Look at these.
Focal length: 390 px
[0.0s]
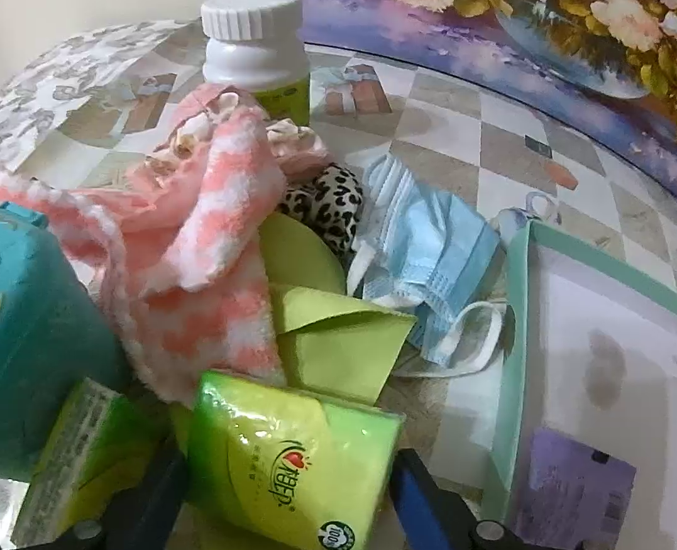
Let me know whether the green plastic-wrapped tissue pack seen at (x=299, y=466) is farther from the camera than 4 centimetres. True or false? True
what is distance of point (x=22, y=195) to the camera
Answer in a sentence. Point (x=22, y=195) has a depth from the camera of 12.1 centimetres.
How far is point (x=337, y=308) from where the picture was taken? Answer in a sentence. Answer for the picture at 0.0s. The z-distance from the camera to point (x=337, y=308) is 12.7 centimetres.
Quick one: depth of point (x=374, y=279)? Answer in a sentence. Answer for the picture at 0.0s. The camera sees point (x=374, y=279) at a depth of 15.7 centimetres.
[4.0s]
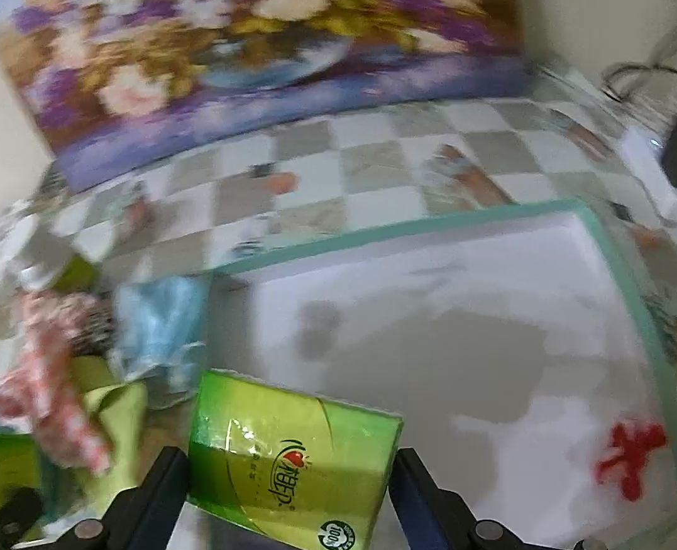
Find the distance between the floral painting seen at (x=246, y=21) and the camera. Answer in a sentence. The camera is separated from the floral painting seen at (x=246, y=21) by 33.3 centimetres.
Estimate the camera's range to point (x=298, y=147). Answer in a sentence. From the viewpoint of this photo, point (x=298, y=147) is 37.7 centimetres away.
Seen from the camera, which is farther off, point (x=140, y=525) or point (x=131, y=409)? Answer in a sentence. Between point (x=131, y=409) and point (x=140, y=525), the one that lies farther from the camera is point (x=131, y=409).
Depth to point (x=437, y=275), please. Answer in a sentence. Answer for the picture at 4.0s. From where the picture was taken, point (x=437, y=275) is about 26.5 centimetres away.
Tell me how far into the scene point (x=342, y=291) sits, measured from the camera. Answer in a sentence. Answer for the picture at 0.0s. The estimated depth of point (x=342, y=291) from the camera is 15.3 centimetres.
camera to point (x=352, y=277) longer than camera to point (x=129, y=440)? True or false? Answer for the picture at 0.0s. True
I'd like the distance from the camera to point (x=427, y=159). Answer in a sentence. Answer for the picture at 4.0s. The depth of point (x=427, y=159) is 33.7 centimetres.
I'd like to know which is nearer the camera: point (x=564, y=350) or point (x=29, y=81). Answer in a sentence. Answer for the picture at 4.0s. Of point (x=29, y=81) and point (x=564, y=350), the one nearer the lens is point (x=564, y=350).
